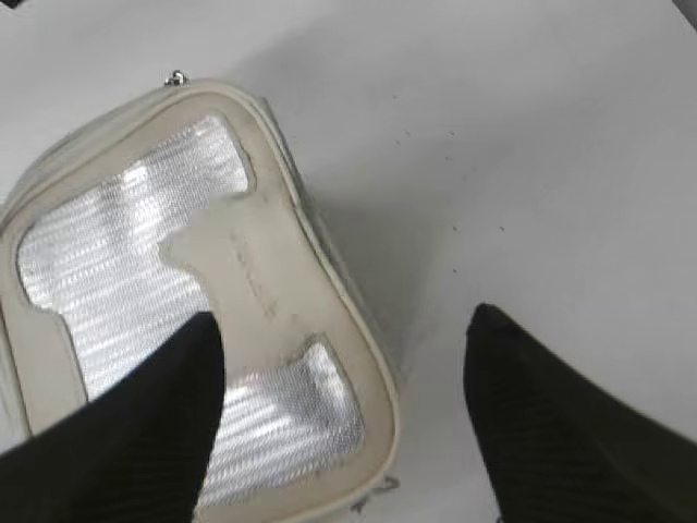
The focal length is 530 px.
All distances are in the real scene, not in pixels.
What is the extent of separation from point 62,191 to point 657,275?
316 millimetres

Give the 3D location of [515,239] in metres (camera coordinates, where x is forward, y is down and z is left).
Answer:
(0.332, -0.002, -0.102)

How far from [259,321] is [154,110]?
0.310 feet

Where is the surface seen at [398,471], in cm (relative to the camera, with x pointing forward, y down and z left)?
(30.6, 13.0, -2.7)

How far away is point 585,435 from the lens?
0.236 ft

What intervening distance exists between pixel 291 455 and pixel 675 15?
371 millimetres

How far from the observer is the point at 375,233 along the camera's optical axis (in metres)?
0.342

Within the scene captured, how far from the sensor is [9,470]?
0.065m

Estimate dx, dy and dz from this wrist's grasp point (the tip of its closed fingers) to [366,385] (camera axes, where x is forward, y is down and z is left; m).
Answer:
(0.058, 0.023, -0.006)

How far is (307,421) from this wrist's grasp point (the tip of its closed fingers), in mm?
69

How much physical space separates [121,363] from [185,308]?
3.0cm

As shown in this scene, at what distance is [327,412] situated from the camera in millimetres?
179

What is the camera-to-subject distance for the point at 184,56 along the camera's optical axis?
38.7 cm

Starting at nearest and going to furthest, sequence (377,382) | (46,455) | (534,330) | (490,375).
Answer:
(46,455) < (490,375) < (377,382) < (534,330)

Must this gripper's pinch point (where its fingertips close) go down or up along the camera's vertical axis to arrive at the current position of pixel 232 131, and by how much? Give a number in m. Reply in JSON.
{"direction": "up", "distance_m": 0.068}

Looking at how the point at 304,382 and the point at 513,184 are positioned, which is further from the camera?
the point at 513,184

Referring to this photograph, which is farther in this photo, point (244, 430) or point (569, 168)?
point (569, 168)

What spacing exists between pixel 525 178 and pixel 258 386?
0.755 ft

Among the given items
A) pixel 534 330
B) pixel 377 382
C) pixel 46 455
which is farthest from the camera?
pixel 534 330

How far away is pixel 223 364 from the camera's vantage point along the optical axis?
12.0 cm

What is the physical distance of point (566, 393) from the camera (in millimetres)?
83

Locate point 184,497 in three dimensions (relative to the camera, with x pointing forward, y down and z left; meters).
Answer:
(0.096, 0.045, 0.030)

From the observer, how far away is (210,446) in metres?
0.110

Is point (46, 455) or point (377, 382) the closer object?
point (46, 455)

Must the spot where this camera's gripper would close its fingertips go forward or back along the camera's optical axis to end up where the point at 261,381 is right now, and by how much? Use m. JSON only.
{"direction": "forward", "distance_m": 0.064}

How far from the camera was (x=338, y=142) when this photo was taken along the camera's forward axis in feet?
1.183

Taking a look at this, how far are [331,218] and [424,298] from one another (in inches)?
3.09
